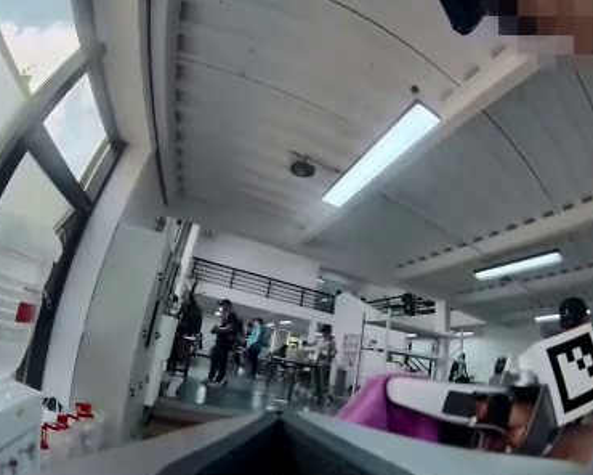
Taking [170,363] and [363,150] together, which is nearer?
[363,150]

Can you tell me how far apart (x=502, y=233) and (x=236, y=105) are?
10.840ft

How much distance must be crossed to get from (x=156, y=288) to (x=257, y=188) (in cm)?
166.1

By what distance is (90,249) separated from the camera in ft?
4.848

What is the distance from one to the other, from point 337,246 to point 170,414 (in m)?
3.265

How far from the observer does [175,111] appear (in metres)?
1.979

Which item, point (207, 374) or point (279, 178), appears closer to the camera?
point (279, 178)

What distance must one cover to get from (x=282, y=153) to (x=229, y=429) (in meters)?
2.441

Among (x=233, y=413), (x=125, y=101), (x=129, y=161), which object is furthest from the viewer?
(x=233, y=413)

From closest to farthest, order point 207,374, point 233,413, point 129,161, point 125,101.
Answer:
point 125,101 → point 129,161 → point 233,413 → point 207,374

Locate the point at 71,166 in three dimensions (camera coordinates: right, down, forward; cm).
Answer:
(-155.8, -59.9, 134.5)

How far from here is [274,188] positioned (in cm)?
286.4

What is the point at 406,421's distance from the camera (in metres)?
0.172

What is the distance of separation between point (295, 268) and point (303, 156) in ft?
8.228

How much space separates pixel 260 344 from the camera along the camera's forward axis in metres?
3.829

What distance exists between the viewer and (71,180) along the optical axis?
4.240 feet

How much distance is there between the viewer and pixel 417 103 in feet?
4.267

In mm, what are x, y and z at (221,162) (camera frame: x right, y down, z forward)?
(-783, -821, 2567)

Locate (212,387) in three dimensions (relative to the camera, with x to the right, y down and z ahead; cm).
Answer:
(-133.9, 233.5, 319.2)

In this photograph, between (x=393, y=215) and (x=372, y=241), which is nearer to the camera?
(x=393, y=215)

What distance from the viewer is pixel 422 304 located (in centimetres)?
449.5

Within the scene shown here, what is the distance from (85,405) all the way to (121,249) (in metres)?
1.151

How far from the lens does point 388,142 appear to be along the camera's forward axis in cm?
158.6
